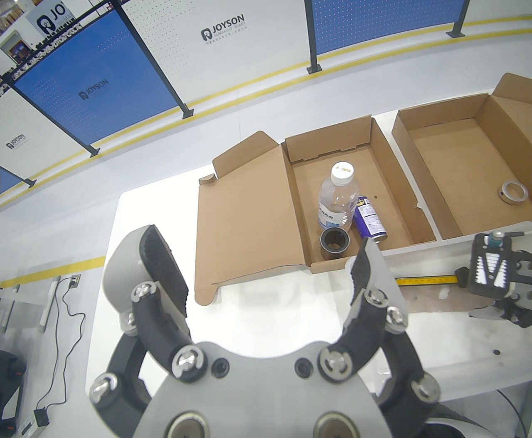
Any idea how wide the short black cylinder at pixel column 335, row 239 is? Measure in millimetres.
Around 49 mm
Any idea how wide the bottle is? Measure in millimetres.
Around 57 mm
How do the bottle and the short black cylinder at pixel column 335, row 239 compare, which is closer to the camera?
The bottle
